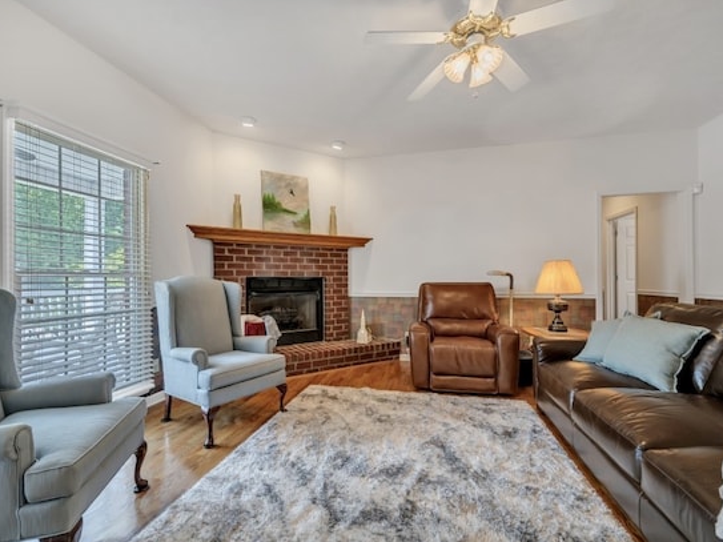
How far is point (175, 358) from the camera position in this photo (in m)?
2.32

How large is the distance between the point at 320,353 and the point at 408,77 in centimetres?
270

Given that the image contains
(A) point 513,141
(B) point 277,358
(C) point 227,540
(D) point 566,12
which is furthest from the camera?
(A) point 513,141

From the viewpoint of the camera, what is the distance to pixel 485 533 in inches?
55.1

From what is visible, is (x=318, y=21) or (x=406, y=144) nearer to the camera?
(x=318, y=21)

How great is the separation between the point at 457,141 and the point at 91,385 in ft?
12.7

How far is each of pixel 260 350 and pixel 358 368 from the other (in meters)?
1.49

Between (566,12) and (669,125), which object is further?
(669,125)

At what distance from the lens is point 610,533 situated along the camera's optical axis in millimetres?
1407

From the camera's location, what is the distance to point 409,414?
2.59 metres

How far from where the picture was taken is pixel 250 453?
2.00m

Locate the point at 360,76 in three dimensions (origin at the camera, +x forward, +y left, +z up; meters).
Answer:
(2.61, 0.02, 1.42)

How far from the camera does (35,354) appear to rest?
6.41 feet

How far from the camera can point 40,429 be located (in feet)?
4.15

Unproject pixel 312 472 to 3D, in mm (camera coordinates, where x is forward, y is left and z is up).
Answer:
(1808, 256, -1028)

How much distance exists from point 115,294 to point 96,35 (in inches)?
66.5

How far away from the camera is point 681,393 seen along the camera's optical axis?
1.86 metres

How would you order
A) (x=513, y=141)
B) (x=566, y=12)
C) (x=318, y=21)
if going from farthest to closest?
(x=513, y=141) > (x=318, y=21) > (x=566, y=12)

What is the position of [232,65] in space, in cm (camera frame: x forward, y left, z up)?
(249, 92, 145)

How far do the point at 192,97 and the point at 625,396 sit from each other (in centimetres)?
360

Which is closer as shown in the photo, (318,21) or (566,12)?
(566,12)

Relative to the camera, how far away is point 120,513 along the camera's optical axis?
1.50m

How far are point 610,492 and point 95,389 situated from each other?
2360mm
